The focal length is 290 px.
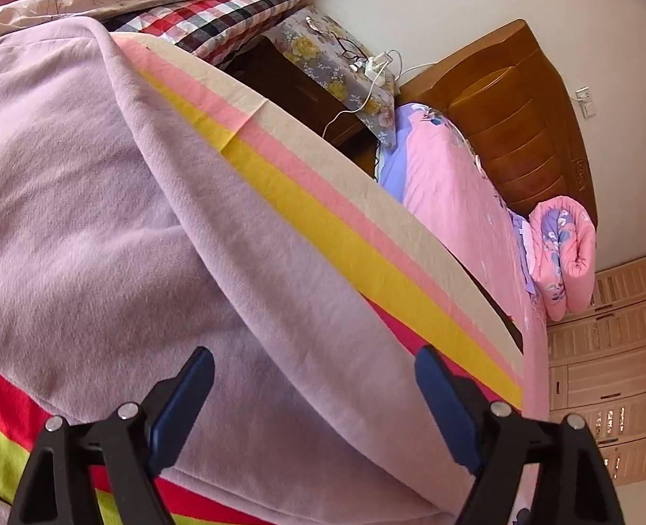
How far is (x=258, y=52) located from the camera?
2.426 ft

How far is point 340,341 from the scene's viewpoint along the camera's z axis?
6.30 inches

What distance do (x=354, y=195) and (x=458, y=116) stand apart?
1.10m

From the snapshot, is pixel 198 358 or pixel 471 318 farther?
pixel 471 318

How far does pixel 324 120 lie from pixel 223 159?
37.45 inches

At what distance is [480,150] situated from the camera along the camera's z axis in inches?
44.69

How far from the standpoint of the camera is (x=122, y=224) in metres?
0.12

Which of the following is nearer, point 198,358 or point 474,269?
point 198,358

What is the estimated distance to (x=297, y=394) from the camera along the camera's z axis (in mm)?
153

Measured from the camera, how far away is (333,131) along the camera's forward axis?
1026 mm

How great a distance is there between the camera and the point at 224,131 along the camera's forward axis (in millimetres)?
179

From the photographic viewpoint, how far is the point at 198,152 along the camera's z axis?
0.14 metres

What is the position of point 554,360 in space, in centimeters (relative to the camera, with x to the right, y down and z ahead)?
(206.7, 84.1, 190.7)

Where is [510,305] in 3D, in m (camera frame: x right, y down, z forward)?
(0.676, 0.146, 0.895)

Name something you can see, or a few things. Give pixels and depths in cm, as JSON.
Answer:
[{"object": "striped bedspread", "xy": [318, 227], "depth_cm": 21.1}]

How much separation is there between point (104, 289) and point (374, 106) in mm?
970

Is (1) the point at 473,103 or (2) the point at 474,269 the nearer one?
(2) the point at 474,269

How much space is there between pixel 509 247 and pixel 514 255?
0.07 meters
